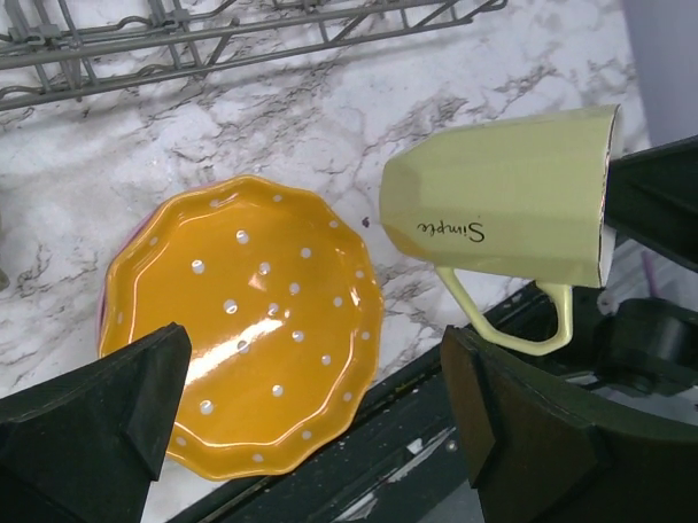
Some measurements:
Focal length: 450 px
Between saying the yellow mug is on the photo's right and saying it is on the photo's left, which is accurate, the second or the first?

the first

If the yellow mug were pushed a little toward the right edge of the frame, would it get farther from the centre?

yes

